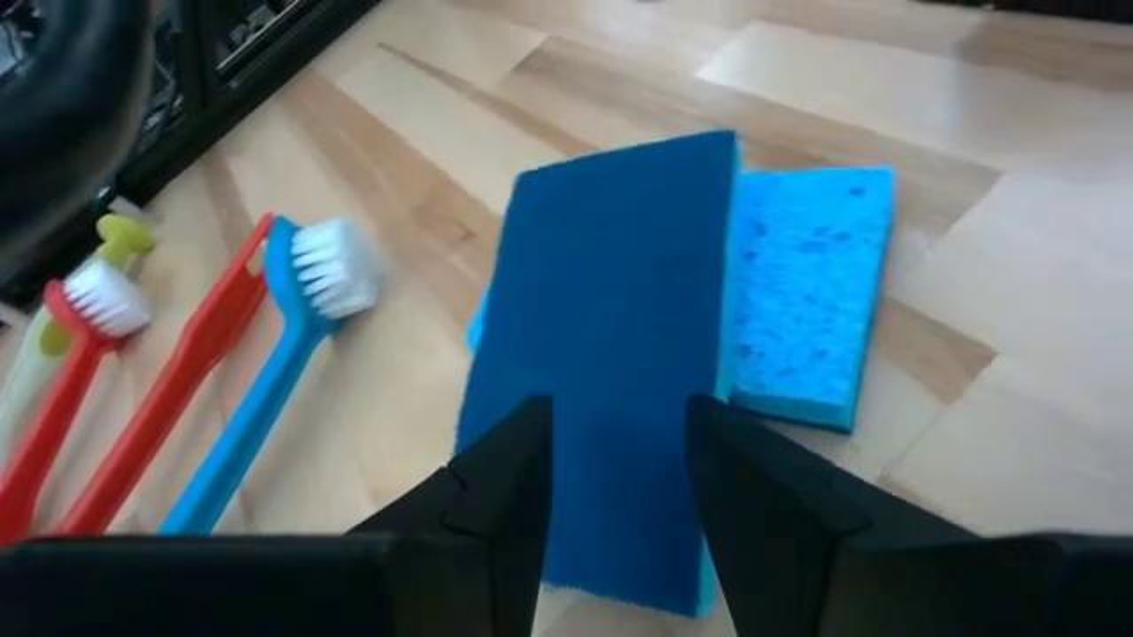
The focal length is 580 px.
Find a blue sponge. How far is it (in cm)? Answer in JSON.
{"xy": [608, 328], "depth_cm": 12.9}
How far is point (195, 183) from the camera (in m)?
0.395
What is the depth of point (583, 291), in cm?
13.7
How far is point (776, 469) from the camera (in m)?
0.073
